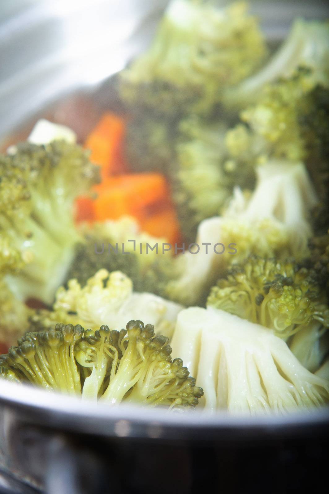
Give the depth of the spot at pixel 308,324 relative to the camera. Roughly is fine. about 18 cm
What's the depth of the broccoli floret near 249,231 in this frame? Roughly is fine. about 20 cm
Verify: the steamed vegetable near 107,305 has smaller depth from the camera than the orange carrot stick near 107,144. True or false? true
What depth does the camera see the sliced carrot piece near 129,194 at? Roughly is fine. about 23 cm
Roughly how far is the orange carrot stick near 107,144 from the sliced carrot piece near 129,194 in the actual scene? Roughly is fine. about 3 cm
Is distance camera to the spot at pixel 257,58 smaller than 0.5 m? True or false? true
